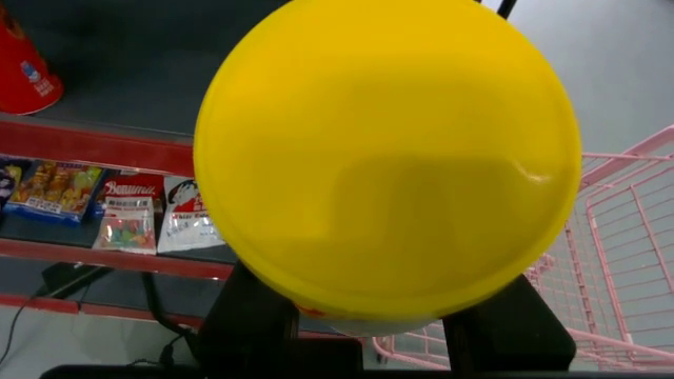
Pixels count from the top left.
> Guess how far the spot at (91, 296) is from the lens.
104.5 cm
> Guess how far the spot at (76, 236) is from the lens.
71.9 cm
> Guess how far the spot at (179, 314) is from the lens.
104.2 cm
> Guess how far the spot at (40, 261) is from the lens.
104.3 cm
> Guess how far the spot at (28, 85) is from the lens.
34.2 cm
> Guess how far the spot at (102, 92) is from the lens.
38.6 cm
